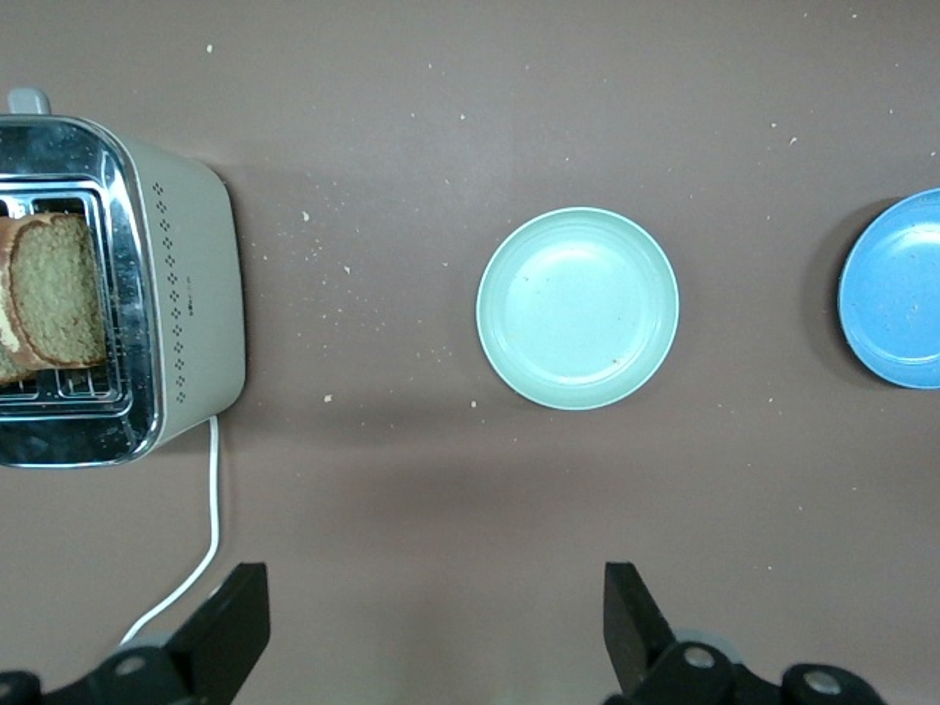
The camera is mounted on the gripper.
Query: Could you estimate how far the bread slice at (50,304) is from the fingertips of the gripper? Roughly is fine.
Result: 0.35 m.
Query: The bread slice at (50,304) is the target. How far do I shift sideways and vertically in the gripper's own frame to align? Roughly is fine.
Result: 0.27 m left / 0.08 m up.
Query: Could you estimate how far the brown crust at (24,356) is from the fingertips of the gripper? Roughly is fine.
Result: 0.35 m.
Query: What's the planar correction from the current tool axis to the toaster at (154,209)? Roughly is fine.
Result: 0.22 m left / 0.15 m up.
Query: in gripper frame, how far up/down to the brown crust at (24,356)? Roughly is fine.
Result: 0.05 m up.
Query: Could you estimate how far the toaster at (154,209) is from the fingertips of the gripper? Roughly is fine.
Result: 0.37 m.
